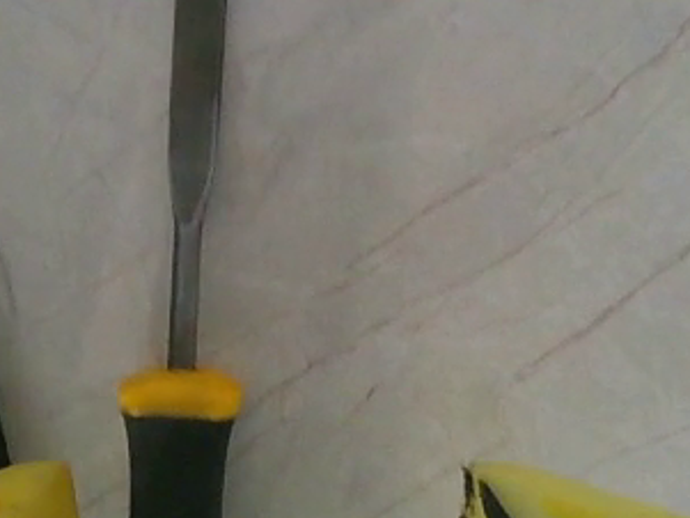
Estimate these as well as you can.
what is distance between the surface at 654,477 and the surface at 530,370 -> 23 mm
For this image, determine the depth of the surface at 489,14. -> 128 mm
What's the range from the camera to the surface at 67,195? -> 128 mm
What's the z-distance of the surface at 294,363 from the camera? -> 131 mm
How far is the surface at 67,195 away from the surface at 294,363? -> 41 mm
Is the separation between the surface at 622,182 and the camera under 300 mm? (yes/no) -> yes
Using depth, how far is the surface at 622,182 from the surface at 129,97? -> 71 mm
